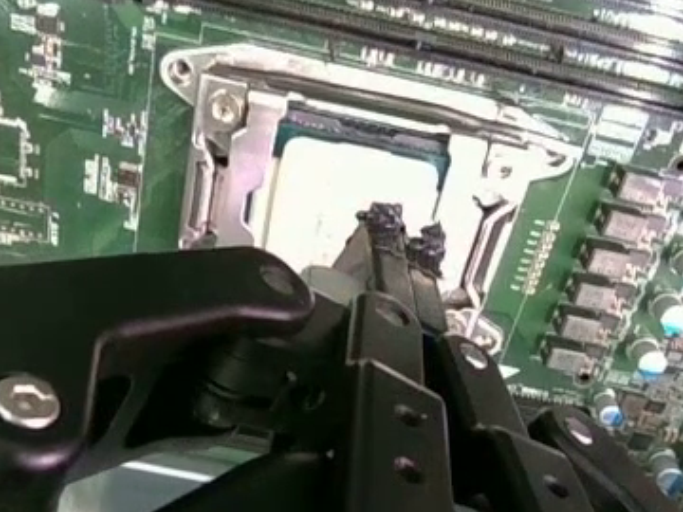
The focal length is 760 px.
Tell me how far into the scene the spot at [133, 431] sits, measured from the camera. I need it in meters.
0.098
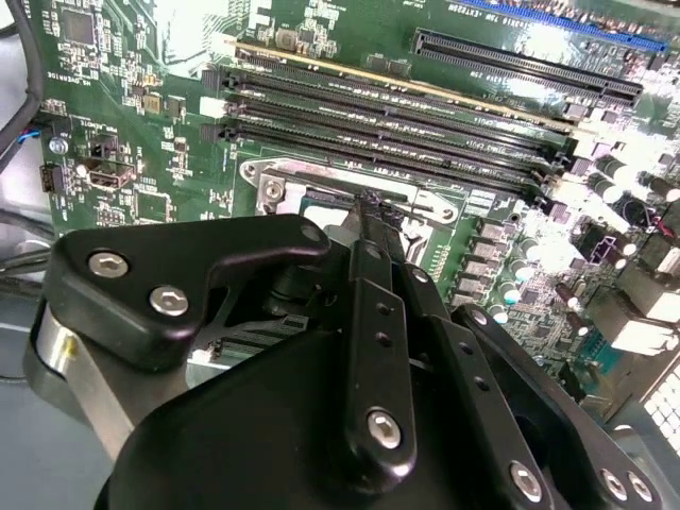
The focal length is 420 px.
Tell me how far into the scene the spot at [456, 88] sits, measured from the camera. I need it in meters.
0.172
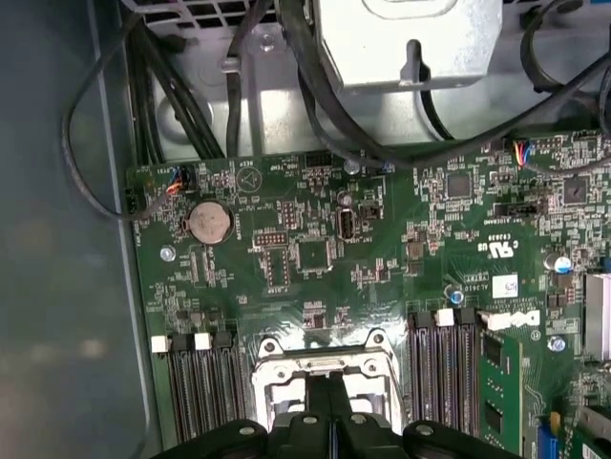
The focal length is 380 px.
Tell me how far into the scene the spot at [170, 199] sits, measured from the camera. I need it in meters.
0.186
